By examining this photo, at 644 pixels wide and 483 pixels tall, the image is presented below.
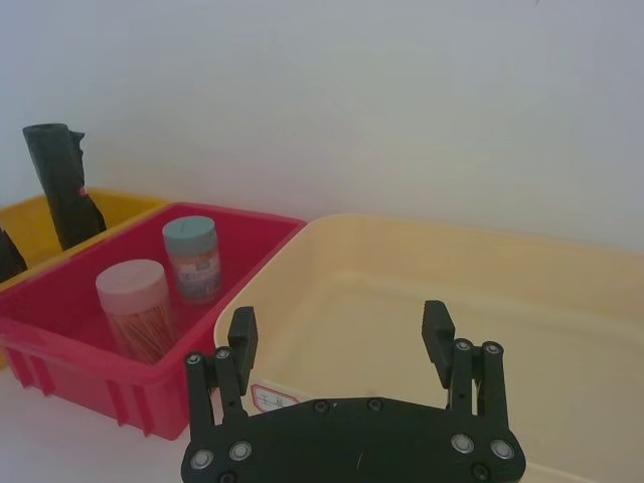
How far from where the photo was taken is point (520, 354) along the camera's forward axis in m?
0.344

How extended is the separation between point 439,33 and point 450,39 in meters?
0.011

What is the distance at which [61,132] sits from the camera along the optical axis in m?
0.382

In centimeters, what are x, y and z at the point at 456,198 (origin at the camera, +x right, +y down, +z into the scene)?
(13.5, -4.3, 40.2)

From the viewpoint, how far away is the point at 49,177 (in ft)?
1.328

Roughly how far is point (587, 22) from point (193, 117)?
15.78 inches

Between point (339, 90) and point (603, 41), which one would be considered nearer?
point (603, 41)

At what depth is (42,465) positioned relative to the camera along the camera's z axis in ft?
0.834

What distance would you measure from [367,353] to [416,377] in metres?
0.046

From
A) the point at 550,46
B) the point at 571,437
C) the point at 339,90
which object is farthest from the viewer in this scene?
the point at 339,90

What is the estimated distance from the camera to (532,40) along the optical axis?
32.9 cm

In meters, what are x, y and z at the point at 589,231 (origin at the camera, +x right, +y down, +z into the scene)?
(0.253, -0.009, 0.374)

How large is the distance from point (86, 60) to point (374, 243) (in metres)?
0.412

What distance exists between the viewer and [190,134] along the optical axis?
1.582 ft

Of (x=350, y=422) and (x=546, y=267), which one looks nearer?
(x=350, y=422)

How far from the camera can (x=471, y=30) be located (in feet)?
1.088

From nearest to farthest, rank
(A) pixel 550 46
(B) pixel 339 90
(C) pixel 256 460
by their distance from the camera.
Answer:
(C) pixel 256 460 < (A) pixel 550 46 < (B) pixel 339 90

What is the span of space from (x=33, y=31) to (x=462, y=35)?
1.636 feet

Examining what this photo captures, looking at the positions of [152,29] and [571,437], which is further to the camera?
[152,29]

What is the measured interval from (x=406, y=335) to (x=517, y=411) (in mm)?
108

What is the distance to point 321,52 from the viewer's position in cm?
38.2

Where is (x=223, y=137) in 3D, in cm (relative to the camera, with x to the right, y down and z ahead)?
(-11.9, -12.4, 46.9)

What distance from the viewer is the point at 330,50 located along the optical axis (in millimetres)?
378
